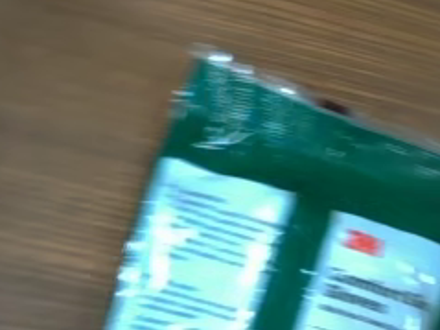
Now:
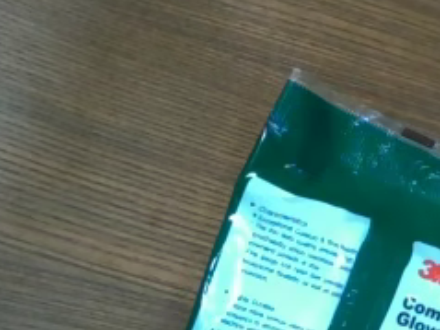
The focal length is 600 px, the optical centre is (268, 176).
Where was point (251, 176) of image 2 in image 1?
[166, 157]
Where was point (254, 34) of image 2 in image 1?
[163, 13]
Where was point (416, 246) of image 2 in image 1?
[341, 216]
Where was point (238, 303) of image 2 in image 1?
[159, 286]
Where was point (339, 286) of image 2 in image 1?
[264, 262]
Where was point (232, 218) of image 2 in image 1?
[149, 201]
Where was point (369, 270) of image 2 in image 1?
[293, 244]
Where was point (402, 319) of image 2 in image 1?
[328, 291]
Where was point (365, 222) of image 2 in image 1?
[288, 196]
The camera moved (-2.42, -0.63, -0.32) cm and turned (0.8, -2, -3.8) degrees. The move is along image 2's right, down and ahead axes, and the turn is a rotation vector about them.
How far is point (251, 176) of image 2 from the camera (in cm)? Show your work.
Match in image 1: (166, 157)
Lens distortion: small
Without the rotation = (166, 157) rotated by (-0.8, 2, 3.8) degrees = (189, 159)
Disparity in x = 189 - 251 = -62 px
Pixels from centre = 189 - 268 = -79 px
Depth = (focal length * move right - pixels from centre * move ahead) / disparity = (600 * (-2.42) - (-79) * (-0.32)) / (-62) = (-1452 - 25.28) / (-62) = -1477.28 / (-62) = 23.8 cm
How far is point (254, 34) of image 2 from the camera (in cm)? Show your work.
Match in image 1: (163, 13)
Lens distortion: small
Without the rotation = (163, 13) rotated by (-0.8, 2, 3.8) degrees = (195, 17)
Disparity in x = 195 - 254 = -59 px
Pixels from centre = 195 - 268 = -73 px
Depth = (focal length * move right - pixels from centre * move ahead) / disparity = (600 * (-2.42) - (-73) * (-0.32)) / (-59) = (-1452 - 23.36) / (-59) = -1475.36 / (-59) = 25.0 cm
